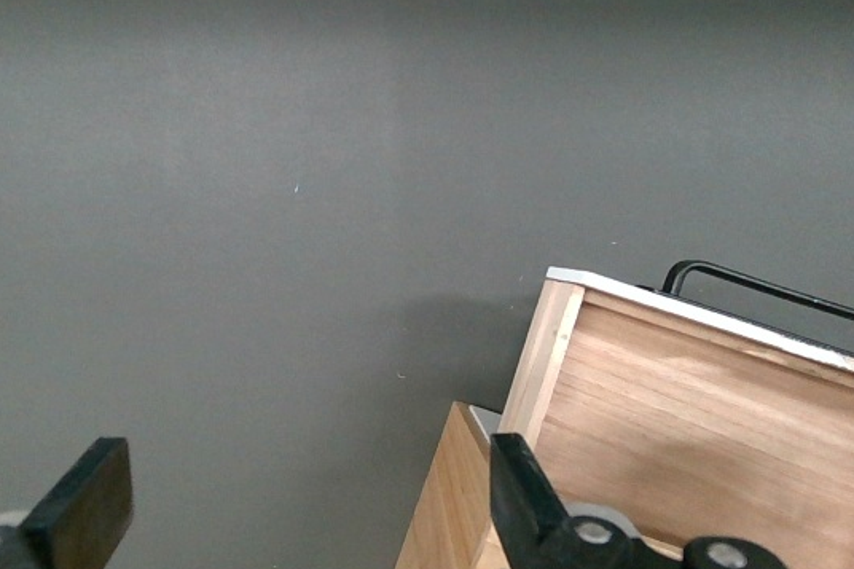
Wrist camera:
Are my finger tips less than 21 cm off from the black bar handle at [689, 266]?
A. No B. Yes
A
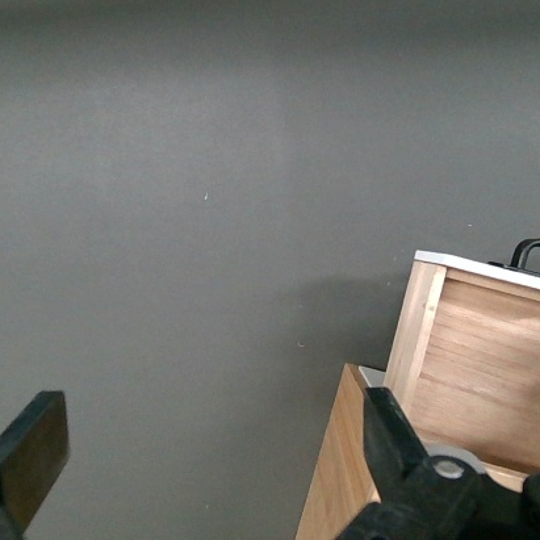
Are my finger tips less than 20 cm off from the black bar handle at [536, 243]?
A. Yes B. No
B
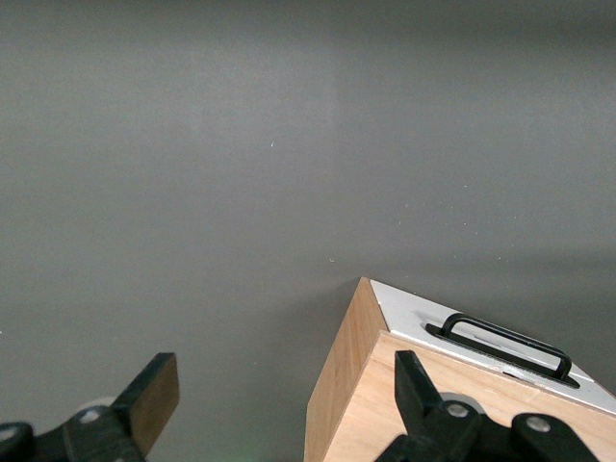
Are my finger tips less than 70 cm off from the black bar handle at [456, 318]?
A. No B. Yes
B
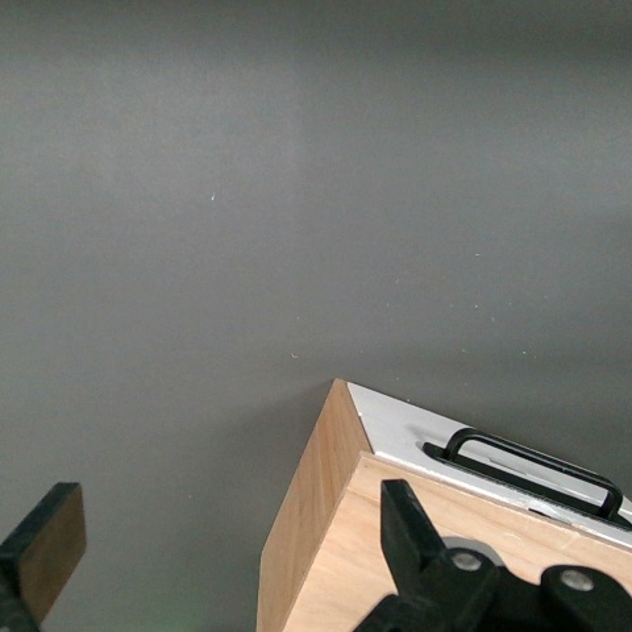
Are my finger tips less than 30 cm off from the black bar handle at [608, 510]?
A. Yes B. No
B
